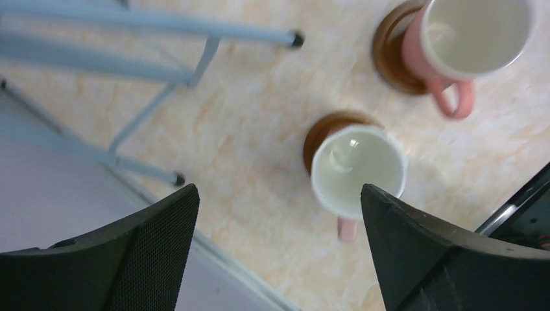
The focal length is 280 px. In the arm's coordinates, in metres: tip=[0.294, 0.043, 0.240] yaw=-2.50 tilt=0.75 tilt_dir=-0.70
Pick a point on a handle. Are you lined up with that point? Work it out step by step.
Handle: pixel (464, 85)
Going straight down, the gripper lands at: (314, 146)
Gap right in the image ≈ 0.134 m
Gap up in the image ≈ 0.066 m
Image right, in the arm's axes = (cos(yaw), sin(yaw)) = (cos(-2.50), sin(-2.50)) = (-0.801, -0.598)
Image up, in the arm's axes = (-sin(yaw), cos(yaw)) = (0.598, -0.801)
Move = gap right × image right + gap up × image up = 0.134 × (-0.801, -0.598) + 0.066 × (0.598, -0.801) = (-0.068, -0.133) m
Goal = tip + move = (0.294, 0.043) + (-0.068, -0.133) = (0.226, -0.090) m
Distance to move = √((-0.068)² + (-0.133)²) = 0.149 m
Lined up (within 0.02 m)? 0.149 ≥ 0.02, so no
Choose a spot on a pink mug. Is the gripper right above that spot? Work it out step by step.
Pink mug: pixel (466, 35)
Going straight down, the gripper lands at: (314, 146)
Gap right in the image ≈ 0.151 m
Gap up in the image ≈ 0.119 m
Image right, in the arm's axes = (cos(yaw), sin(yaw)) = (cos(-2.50), sin(-2.50)) = (-0.801, -0.598)
Image up, in the arm's axes = (-sin(yaw), cos(yaw)) = (0.598, -0.801)
Move = gap right × image right + gap up × image up = 0.151 × (-0.801, -0.598) + 0.119 × (0.598, -0.801) = (-0.050, -0.186) m
Goal = tip + move = (0.294, 0.043) + (-0.050, -0.186) = (0.244, -0.143) m
Distance to move = √((-0.050)² + (-0.186)²) = 0.193 m
Lined up (within 0.02 m)? 0.193 ≥ 0.02, so no
